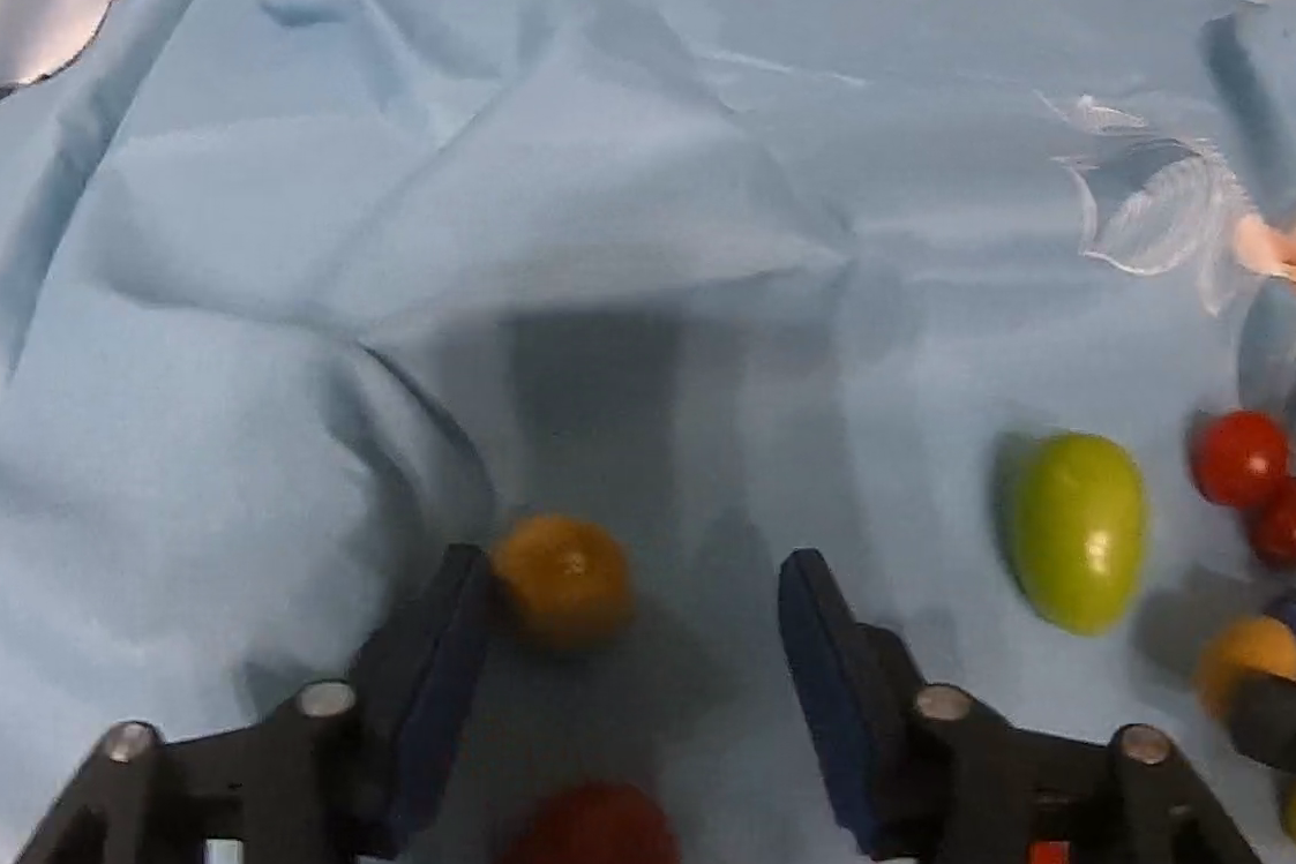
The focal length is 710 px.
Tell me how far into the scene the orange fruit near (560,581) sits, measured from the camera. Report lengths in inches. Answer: 4.7 inches.
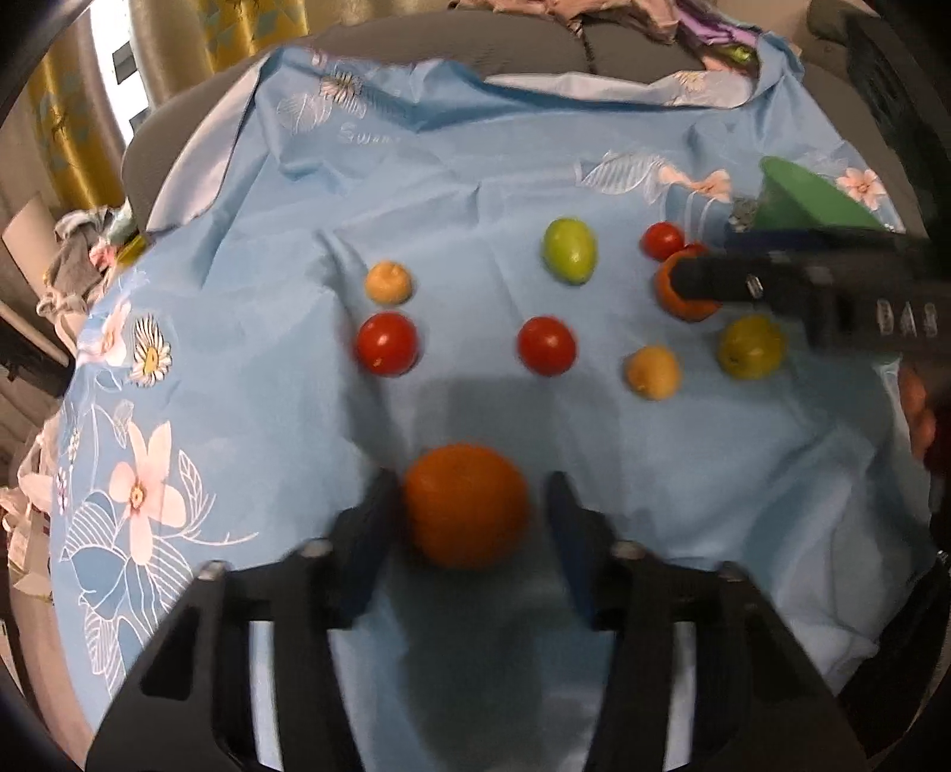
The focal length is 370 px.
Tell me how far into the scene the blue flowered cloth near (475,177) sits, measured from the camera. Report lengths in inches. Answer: 9.2 inches.
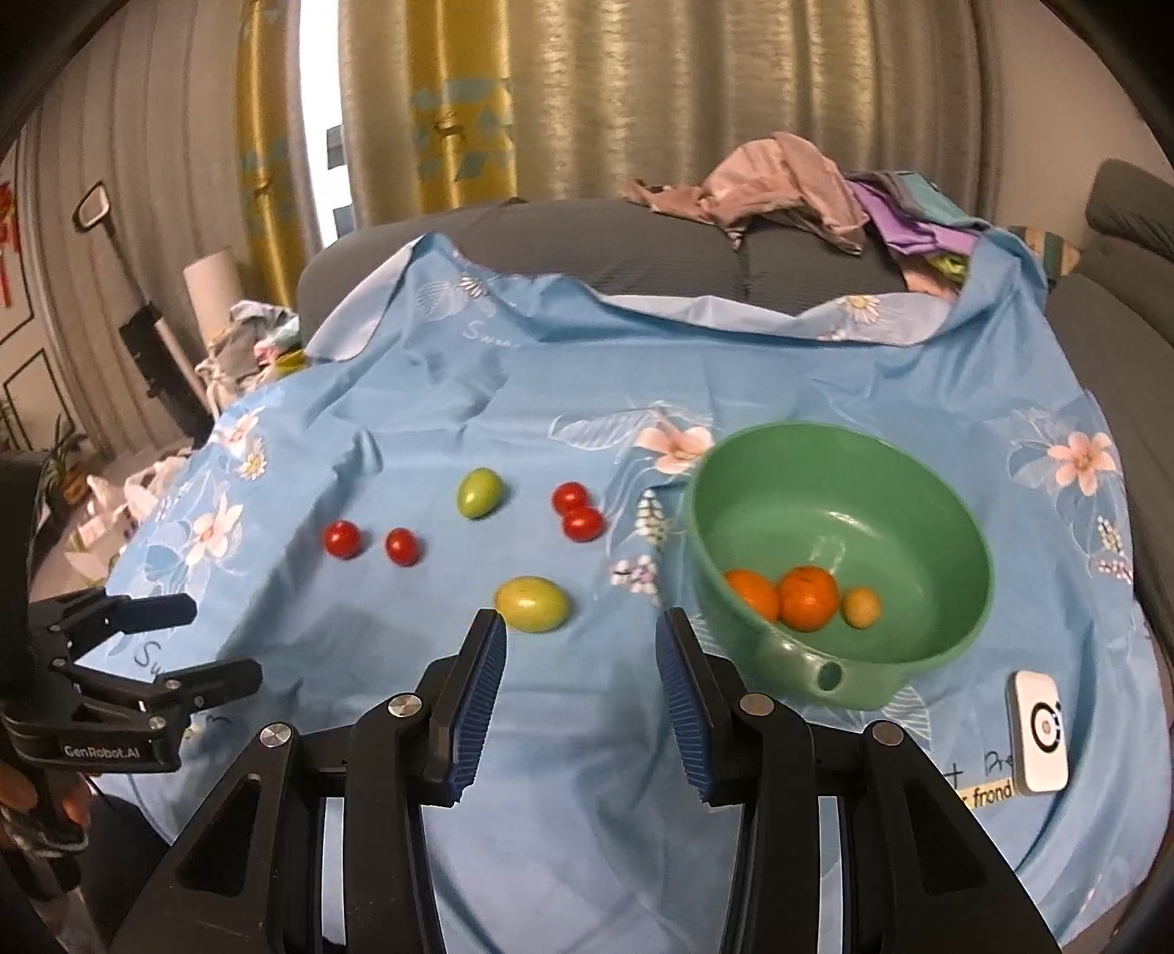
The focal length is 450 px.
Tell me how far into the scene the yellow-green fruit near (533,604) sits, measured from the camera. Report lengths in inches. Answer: 10.3 inches.
